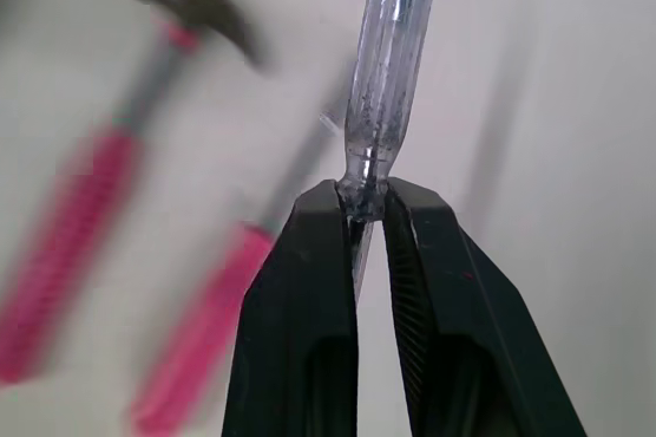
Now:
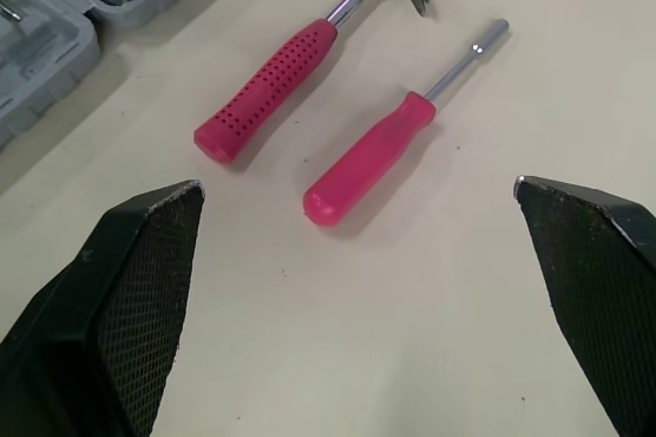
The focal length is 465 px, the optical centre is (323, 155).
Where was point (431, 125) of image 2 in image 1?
hidden
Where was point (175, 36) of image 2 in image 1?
out of view
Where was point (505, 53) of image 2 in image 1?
hidden
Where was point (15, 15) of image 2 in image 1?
out of view
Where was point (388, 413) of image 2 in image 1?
out of view
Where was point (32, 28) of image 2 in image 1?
out of view
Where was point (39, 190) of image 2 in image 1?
out of view
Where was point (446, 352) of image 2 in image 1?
out of view
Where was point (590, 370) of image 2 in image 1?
on the gripper
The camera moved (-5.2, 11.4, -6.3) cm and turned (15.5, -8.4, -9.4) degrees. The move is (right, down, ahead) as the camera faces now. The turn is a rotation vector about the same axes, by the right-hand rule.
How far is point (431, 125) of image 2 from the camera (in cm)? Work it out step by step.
Same point in image 1: hidden, so can't triangulate
Estimated depth ≈ 24.0 cm
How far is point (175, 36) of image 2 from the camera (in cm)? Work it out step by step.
Same point in image 1: out of view, so can't triangulate
Estimated depth ≈ 25.3 cm
